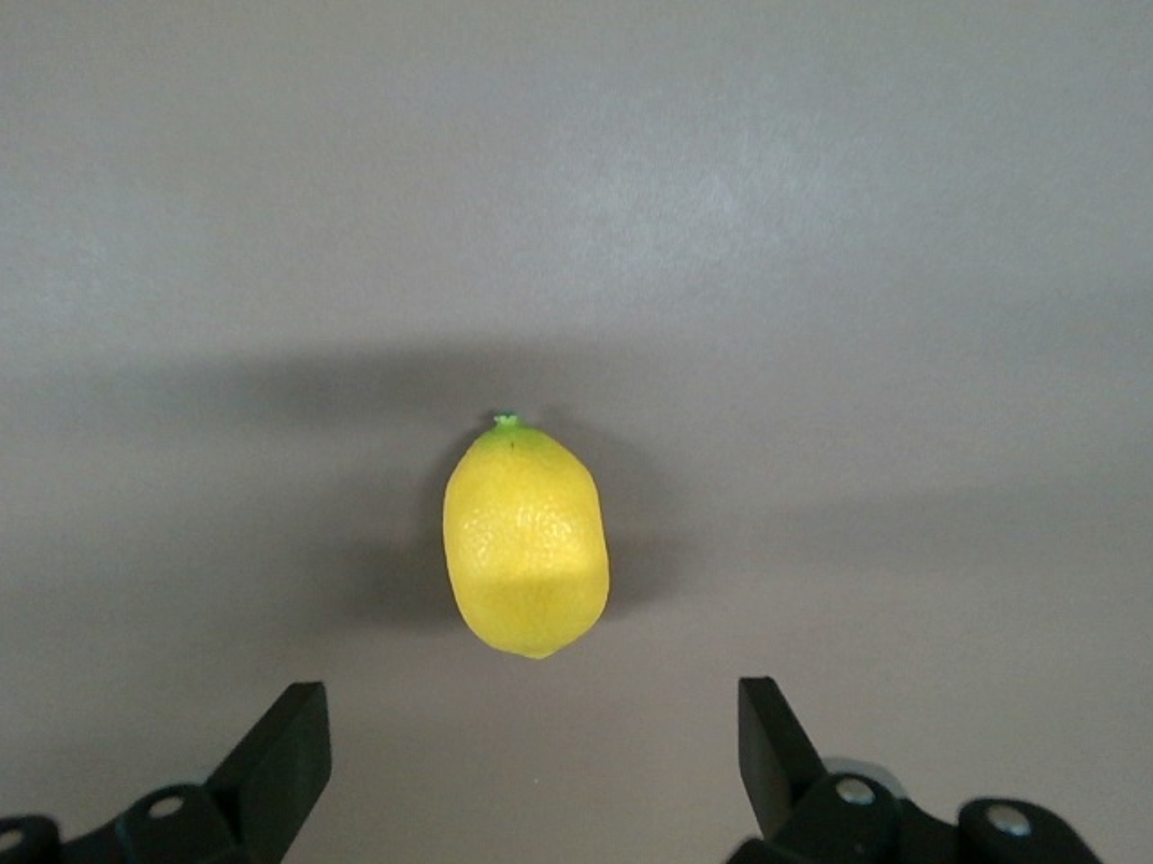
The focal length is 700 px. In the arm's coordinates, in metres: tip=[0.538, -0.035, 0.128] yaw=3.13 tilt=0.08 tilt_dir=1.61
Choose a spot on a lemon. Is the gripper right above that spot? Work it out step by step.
Lemon: pixel (525, 539)
Going straight down, the gripper lands at: (545, 565)
Error right in the picture ≈ -0.007 m
Error up in the picture ≈ 0.010 m
Picture right, in the arm's axes = (cos(yaw), sin(yaw)) = (cos(3.13), sin(3.13)) = (-1.000, 0.012)
Picture up, in the arm's axes = (-sin(yaw), cos(yaw)) = (-0.012, -1.000)
Move = error right × picture right + error up × picture up = -0.007 × (-1.000, 0.012) + 0.010 × (-0.012, -1.000) = (0.007, -0.010) m
Target = tip + move = (0.538, -0.035) + (0.007, -0.010) = (0.545, -0.045) m
Length of the move = √(0.007² + (-0.010)²) = 0.012 m
Lined up (within 0.02 m)? 0.012 < 0.02, so yes
